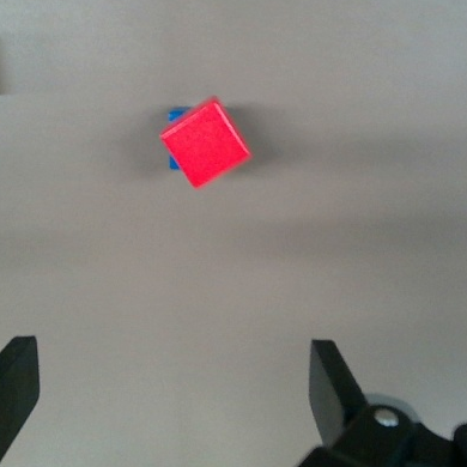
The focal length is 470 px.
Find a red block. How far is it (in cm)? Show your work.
Location: (205, 144)
Edge pixels: (186, 113), (223, 171)
Size in the image = sqrt((223 - 186)**2 + (171 - 113)**2) = 69 px
Real size ~ 5.1 cm
Distance = focal length * real size / size in the image = 470 * 5.1 / 69 = 34.7 cm
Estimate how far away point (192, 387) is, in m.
0.49
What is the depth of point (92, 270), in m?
0.46
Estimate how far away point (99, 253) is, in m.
0.46
